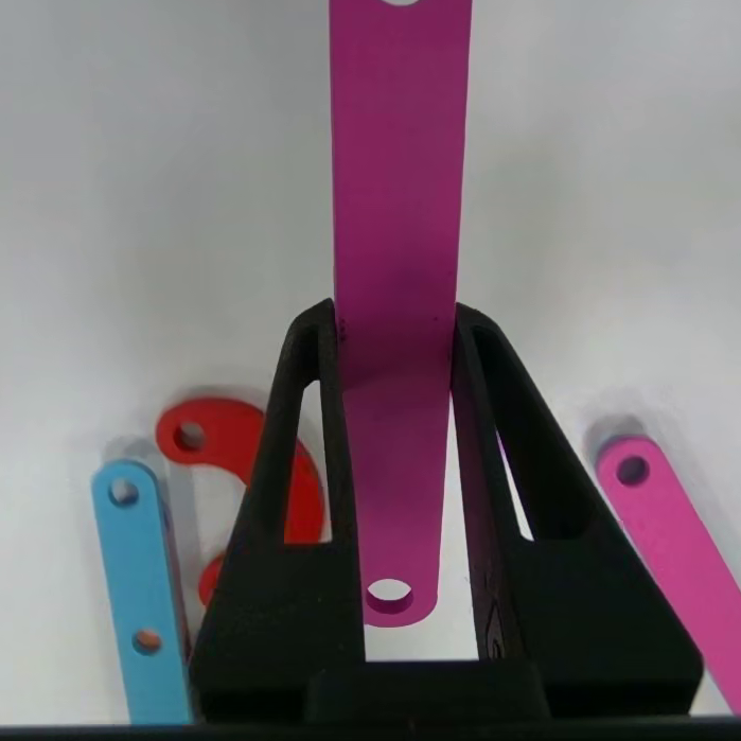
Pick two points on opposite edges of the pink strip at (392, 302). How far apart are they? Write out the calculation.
Physical size ≈ 2.1 cm
Edge pixels: (335, 302), (454, 302)
Size in the image = 454 − 335 = 119 px
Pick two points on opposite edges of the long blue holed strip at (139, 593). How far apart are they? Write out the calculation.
Physical size ≈ 2.2 cm
Edge pixels: (109, 598), (178, 587)
Size in the image = √((178 − 109)² + (598 − 587)²) = 70 px
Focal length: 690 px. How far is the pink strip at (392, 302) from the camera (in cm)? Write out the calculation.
Depth = focal length × physical size / size in the image = 690 × 2.1 / 119 = 12.2 cm
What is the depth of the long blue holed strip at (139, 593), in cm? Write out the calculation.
Depth = focal length × physical size / size in the image = 690 × 2.2 / 70 = 21.7 cm
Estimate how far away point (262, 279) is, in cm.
20.2
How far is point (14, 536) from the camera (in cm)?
22.3
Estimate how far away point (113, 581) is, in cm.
21.2
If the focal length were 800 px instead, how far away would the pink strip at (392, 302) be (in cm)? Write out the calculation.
Depth = focal length × physical size / size in the image = 800 × 2.1 / 119 = 14.1 cm
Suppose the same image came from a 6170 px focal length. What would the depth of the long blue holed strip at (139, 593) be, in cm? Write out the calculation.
Depth = focal length × physical size / size in the image = 6170 × 2.2 / 70 = 193.9 cm
